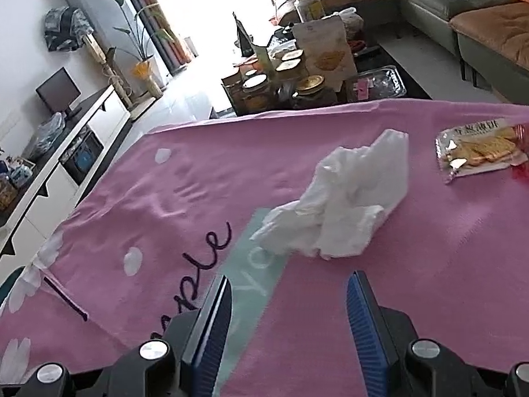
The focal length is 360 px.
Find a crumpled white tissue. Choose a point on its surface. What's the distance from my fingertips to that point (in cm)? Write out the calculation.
Where the fingertips would meet: at (291, 294), depth ≈ 12.9 cm
Crumpled white tissue: at (341, 201), depth ≈ 21.6 cm
Forward = object depth − fingertip depth = 21.6 − 12.9 = 8.7 cm
Right of the fingertips ≈ 3.1 cm
Down from the fingertips ≈ -3.3 cm
Distance = √(forward² + right² + down²) = √(8.7² + 3.1² + (-3.3)²) = 9.8 cm
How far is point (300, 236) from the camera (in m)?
0.217
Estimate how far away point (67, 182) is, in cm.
187.3
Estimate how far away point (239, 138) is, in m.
0.342
